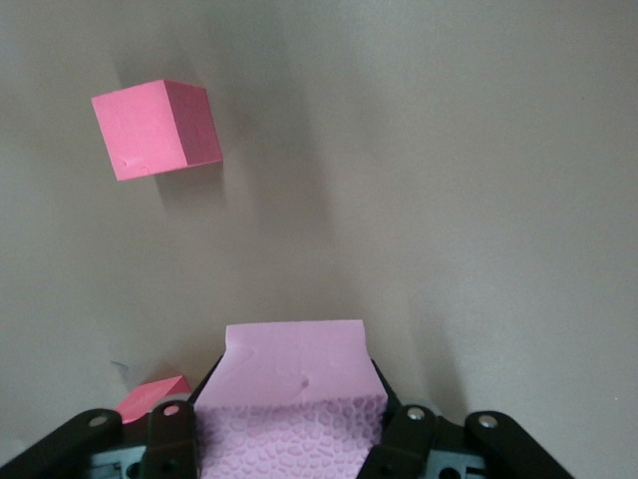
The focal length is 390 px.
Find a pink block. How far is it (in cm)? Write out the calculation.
Location: (156, 124)
Opposite edges: (105, 141), (210, 115)
Size in pixels = √((210 − 105)² + (141 − 115)²) = 108 px
Actual size ≈ 8.0 cm
Depth = focal length × actual size ÷ size in pixels = 390 × 8.0 ÷ 108 = 28.9 cm
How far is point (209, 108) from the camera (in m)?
0.32
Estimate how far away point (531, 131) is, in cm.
27.9
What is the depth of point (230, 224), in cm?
33.9
